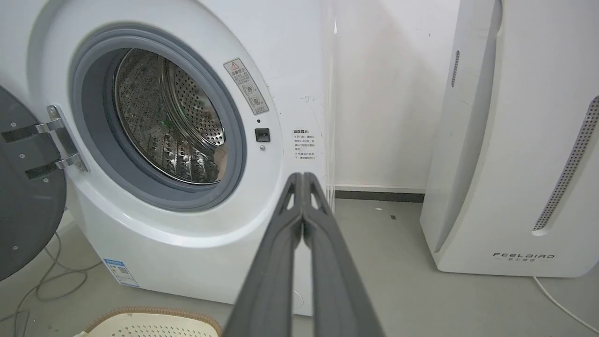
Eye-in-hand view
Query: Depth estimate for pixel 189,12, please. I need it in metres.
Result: Approx. 0.294 m
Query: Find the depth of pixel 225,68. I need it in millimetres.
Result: Approx. 323 mm
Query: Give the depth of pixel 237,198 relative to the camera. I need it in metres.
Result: Approx. 0.435 m
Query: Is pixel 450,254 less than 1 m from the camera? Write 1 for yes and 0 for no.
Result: 1
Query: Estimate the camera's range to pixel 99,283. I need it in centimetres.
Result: Approx. 70.4 cm
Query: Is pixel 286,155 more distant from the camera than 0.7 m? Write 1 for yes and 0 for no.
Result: 0
